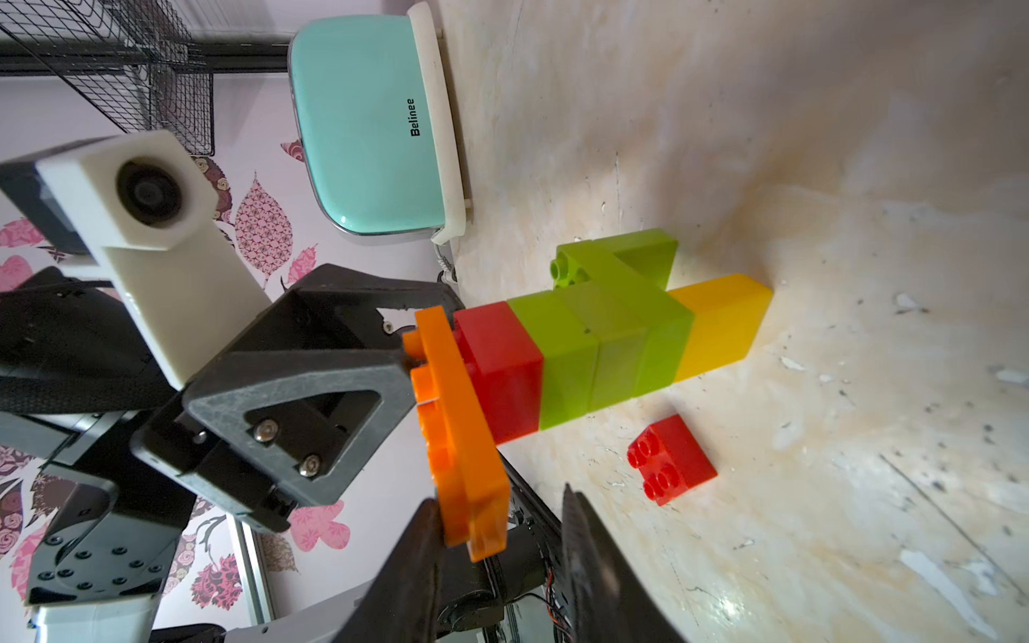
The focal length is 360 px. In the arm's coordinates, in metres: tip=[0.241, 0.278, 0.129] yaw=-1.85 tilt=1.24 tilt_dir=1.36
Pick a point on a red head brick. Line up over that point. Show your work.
Red head brick: pixel (501, 368)
Spot straight below the gripper: (817, 406)
Offset right in the picture ≈ -0.026 m
Offset up in the picture ≈ 0.025 m
Picture right, in the arm's axes = (cos(yaw), sin(yaw)) = (cos(-1.85), sin(-1.85)) = (-0.276, -0.961)
Picture up, in the arm's axes = (-sin(yaw), cos(yaw)) = (0.961, -0.276)
Move = offset right * picture right + offset up * picture up = -0.026 * (-0.276, -0.961) + 0.025 * (0.961, -0.276) = (0.031, 0.018) m
Target = tip + move = (0.241, 0.278) + (0.031, 0.018) = (0.272, 0.296) m
Length of the move = sqrt(0.031^2 + 0.018^2) = 0.036 m
Lined up to begin with (within 0.02 m)? 0.036 >= 0.02, so no
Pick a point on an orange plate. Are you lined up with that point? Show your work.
Orange plate: pixel (462, 424)
Spot straight below the gripper: (817, 406)
Offset right in the picture ≈ -0.008 m
Offset up in the picture ≈ 0.026 m (measured parallel to the ground, though from here the point appears below the landing spot)
Picture right, in the arm's axes = (cos(yaw), sin(yaw)) = (cos(-1.85), sin(-1.85)) = (-0.276, -0.961)
Picture up, in the arm's axes = (-sin(yaw), cos(yaw)) = (0.961, -0.276)
Move = offset right * picture right + offset up * picture up = -0.008 * (-0.276, -0.961) + 0.026 * (0.961, -0.276) = (0.027, 0.001) m
Target = tip + move = (0.241, 0.278) + (0.027, 0.001) = (0.268, 0.279) m
Length of the move = sqrt(0.027^2 + 0.001^2) = 0.027 m
Lined up (within 0.02 m)? 0.027 >= 0.02, so no
